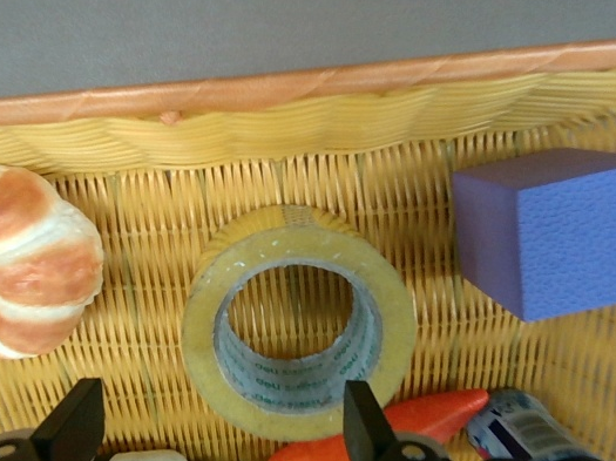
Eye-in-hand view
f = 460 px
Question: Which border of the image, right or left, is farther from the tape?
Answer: right

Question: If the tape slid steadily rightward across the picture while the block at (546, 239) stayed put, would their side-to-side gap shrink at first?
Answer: yes

